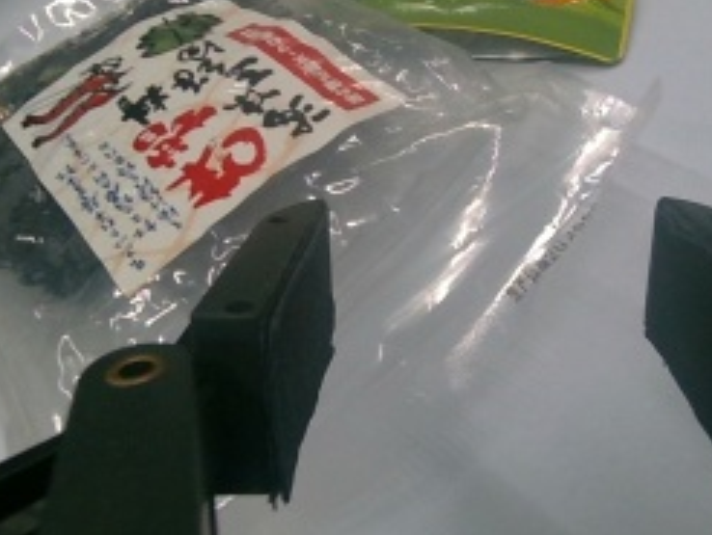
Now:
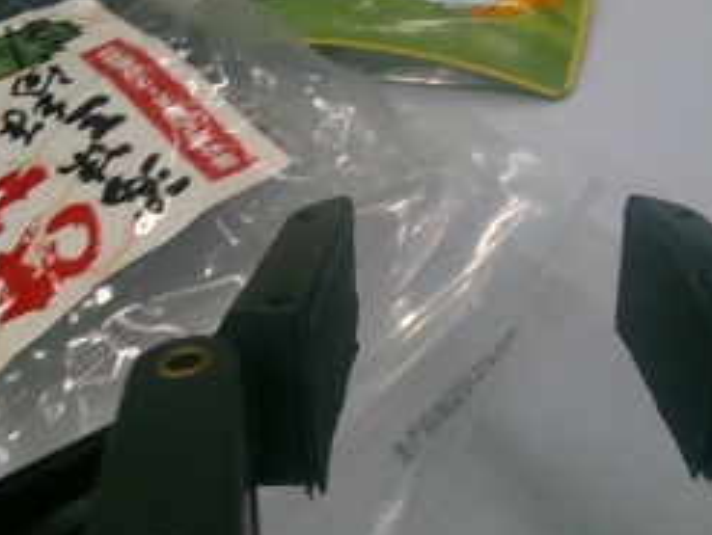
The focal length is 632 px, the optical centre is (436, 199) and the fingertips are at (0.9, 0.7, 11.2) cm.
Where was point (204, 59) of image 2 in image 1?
[327, 32]
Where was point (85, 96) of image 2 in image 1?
[238, 58]
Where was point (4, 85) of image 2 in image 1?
[170, 55]
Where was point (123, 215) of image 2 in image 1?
[281, 134]
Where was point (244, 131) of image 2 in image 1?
[367, 78]
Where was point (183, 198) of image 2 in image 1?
[326, 122]
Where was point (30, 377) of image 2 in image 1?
[221, 244]
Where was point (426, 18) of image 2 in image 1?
[500, 5]
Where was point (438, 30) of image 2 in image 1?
[510, 13]
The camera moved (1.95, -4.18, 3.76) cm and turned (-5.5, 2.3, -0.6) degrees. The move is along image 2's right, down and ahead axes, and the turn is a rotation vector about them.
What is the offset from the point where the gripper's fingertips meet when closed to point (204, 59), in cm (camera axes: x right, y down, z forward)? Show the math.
In image 1: (327, 32)
Lens distortion: small
Corrected for the turn = (327, 32) rotated by (5.5, -2.3, 0.6) degrees = (299, -38)
Shift in y = -38 − 59 = -97 px
Pixels from centre = -38 − 199 = -237 px
Depth = (focal length × move down − pixels from centre × move ahead) / shift = (632 × (-4.18) − (-237) × 3.76) / (-97) = (-2641.76 − (-891.12)) / (-97) = -1750.64 / (-97) = 18.0 cm
Right of the camera = (x − centre x) × depth / focal length = (204 − 436) × 18.0 / 632 = -6.6 cm
Down from the camera = (y − centre y) × depth / focal length = (59 − 199) × 18.0 / 632 = -4.0 cm
Offset = (right, down, depth) − fingertips = (-6.6, -4.0, 18.0) − (0.9, 0.7, 11.2) = (-7.5, -4.7, 6.8) cm
Between the fingers? no
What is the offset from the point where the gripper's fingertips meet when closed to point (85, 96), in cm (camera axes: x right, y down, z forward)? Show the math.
In image 1: (238, 58)
Lens distortion: small
Corrected for the turn = (238, 58) rotated by (5.5, -2.3, 0.6) degrees = (206, -12)
Shift in x = 206 − 85 = 121 px
Pixels from centre = 206 − 436 = -230 px
Depth = (focal length × move right − pixels from centre × move ahead) / shift = (632 × 1.95 − (-230) × 3.76) / 121 = (1232.4 − (-864.8)) / 121 = 2097.2 / 121 = 17.3 cm
Right of the camera = (x − centre x) × depth / focal length = (85 − 436) × 17.3 / 632 = -9.6 cm
Down from the camera = (y − centre y) × depth / focal length = (96 − 199) × 17.3 / 632 = -2.8 cm
Offset = (right, down, depth) − fingertips = (-9.6, -2.8, 17.3) − (0.9, 0.7, 11.2) = (-10.5, -3.5, 6.1) cm
Between the fingers? no
